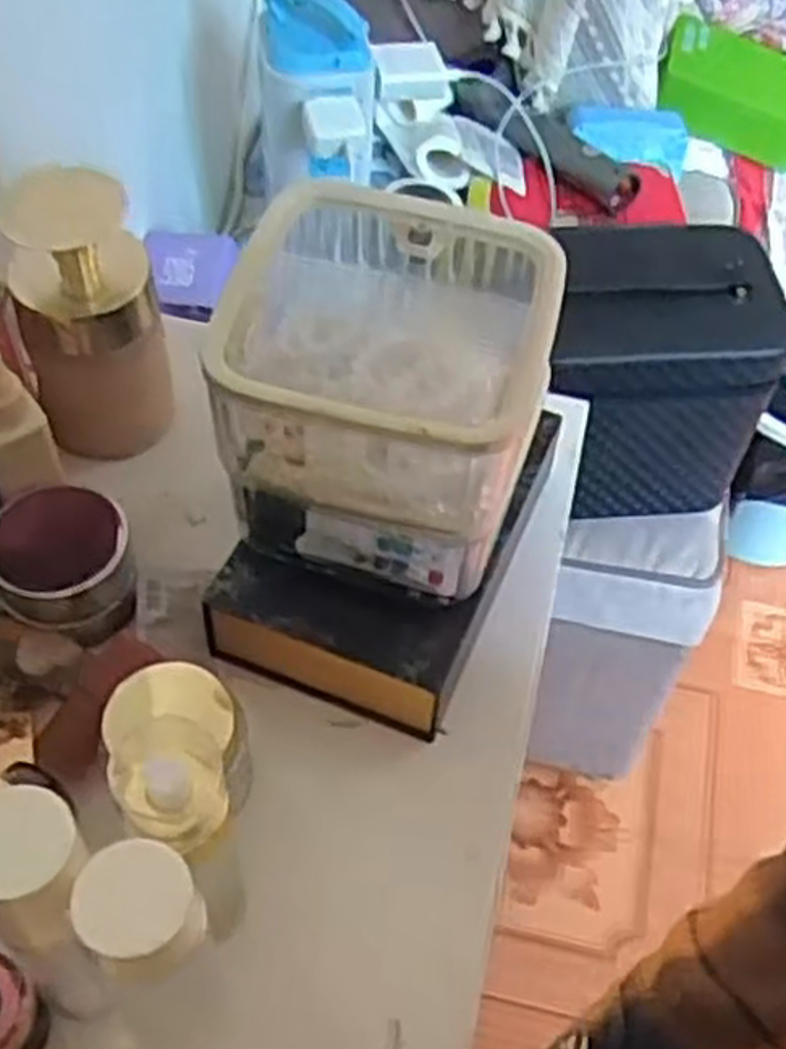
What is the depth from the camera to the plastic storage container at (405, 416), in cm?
53.9
